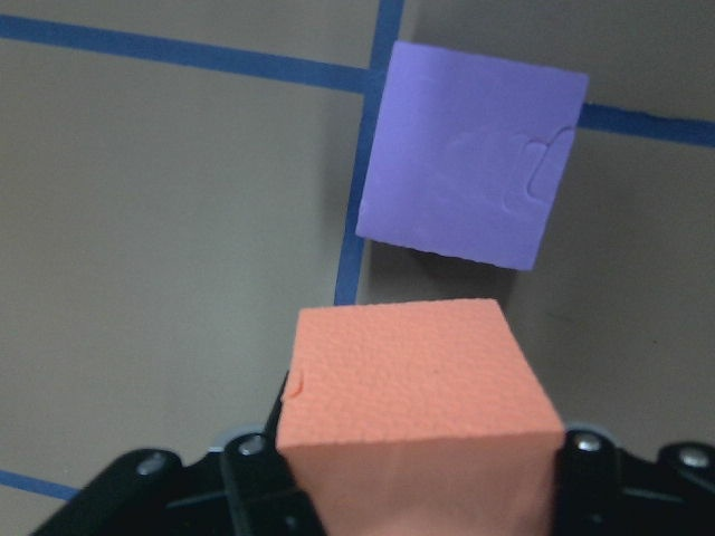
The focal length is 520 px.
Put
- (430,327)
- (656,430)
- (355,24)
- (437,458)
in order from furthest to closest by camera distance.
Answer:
(656,430) → (355,24) → (430,327) → (437,458)

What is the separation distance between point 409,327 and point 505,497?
0.070 metres

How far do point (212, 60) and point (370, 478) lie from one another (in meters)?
0.191

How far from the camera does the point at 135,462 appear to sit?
0.106 meters

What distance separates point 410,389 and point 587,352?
14.3cm

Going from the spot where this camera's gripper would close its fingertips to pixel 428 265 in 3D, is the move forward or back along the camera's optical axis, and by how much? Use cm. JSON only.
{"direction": "forward", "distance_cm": 8.0}

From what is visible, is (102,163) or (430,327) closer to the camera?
(430,327)

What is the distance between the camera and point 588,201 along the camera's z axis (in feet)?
0.737

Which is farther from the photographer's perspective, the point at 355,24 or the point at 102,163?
the point at 102,163

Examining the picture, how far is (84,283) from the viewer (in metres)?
0.265

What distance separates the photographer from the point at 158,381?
272 millimetres

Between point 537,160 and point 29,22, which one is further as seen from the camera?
point 29,22

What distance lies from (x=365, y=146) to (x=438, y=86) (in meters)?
0.069

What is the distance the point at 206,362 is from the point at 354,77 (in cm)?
15.7

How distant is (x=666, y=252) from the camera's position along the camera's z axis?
0.225 meters

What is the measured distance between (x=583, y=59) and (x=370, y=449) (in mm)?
179

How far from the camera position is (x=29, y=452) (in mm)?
293

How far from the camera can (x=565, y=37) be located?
210 millimetres

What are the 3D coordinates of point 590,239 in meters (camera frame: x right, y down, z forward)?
(0.098, -0.012, 0.228)

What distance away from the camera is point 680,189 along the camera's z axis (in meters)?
0.219

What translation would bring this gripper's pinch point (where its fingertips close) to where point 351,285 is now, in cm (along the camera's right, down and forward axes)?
(-1.9, -3.0, 8.7)

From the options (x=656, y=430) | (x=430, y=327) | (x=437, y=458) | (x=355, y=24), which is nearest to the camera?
(x=437, y=458)

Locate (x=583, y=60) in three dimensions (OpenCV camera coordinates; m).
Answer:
(0.088, -0.083, 0.211)

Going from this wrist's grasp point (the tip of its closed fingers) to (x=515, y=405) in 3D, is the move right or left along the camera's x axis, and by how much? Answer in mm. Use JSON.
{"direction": "right", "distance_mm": 23}

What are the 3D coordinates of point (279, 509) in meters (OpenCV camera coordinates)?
(-0.014, 0.038, 0.082)

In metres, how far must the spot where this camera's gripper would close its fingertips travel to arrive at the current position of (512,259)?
0.055

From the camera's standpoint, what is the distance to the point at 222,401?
0.887ft
